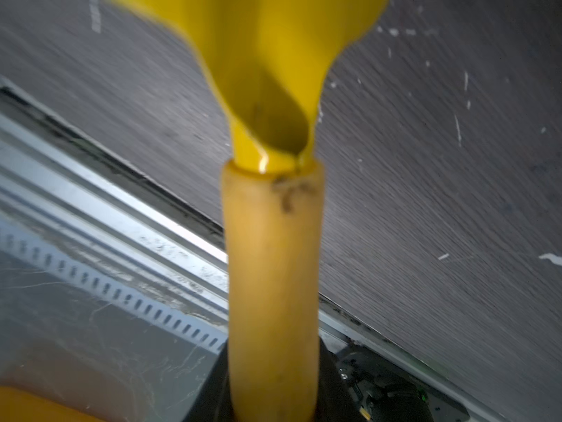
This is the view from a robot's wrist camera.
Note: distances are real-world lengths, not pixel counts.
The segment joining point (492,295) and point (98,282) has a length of 37.0 cm.
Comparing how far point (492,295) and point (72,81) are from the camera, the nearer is point (72,81).
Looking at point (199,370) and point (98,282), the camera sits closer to point (98,282).
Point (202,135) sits 16.3 cm from the camera.
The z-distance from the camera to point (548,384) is 26.0 cm.
